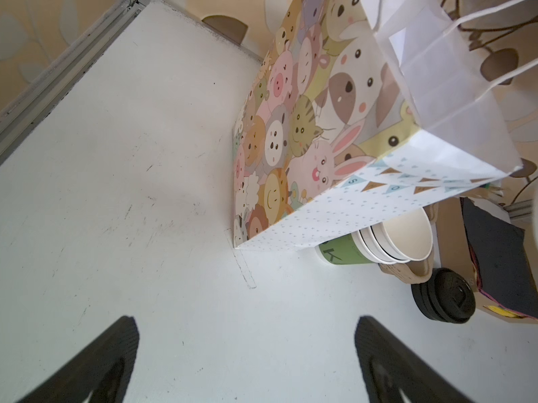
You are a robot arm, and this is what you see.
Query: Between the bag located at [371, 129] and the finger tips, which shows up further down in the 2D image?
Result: the finger tips
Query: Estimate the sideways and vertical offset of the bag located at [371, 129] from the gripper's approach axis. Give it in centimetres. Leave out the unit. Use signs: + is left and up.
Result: -7.3, 6.4
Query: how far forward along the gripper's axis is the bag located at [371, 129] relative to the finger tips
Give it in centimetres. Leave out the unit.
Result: 7.3
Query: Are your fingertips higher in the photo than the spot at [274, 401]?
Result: yes
